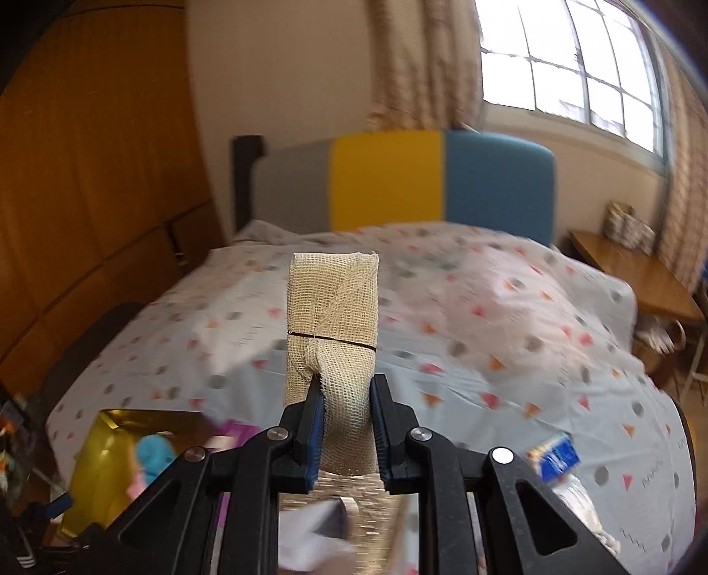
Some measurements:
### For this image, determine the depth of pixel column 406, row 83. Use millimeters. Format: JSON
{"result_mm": 701}

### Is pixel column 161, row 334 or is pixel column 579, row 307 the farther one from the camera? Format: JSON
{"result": "pixel column 161, row 334"}

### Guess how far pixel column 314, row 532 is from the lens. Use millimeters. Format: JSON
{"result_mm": 156}

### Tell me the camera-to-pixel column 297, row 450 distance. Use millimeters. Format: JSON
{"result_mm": 74}

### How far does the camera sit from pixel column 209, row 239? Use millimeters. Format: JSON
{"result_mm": 1393}

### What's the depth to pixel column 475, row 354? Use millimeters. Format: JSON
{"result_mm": 423}

